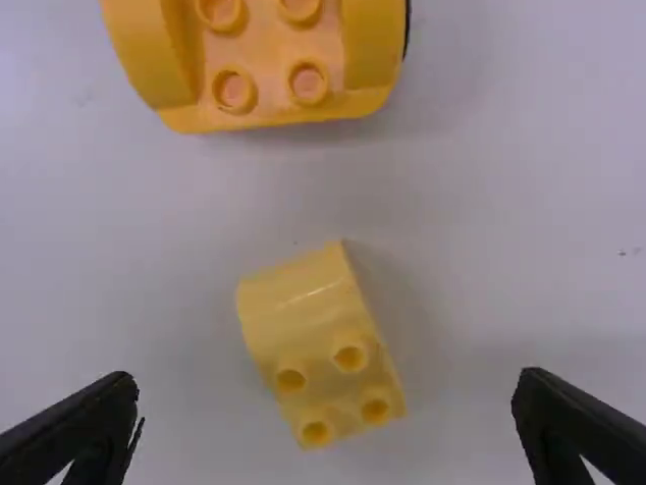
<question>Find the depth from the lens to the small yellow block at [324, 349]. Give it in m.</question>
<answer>0.096 m</answer>
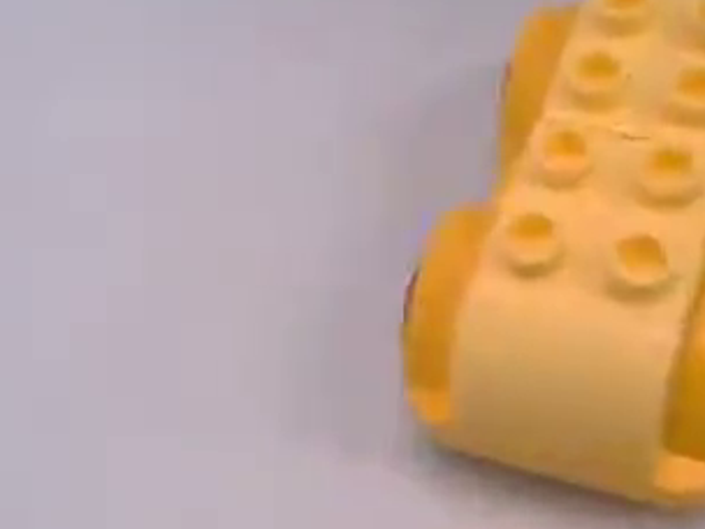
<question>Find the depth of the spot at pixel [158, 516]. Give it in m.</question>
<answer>0.171 m</answer>
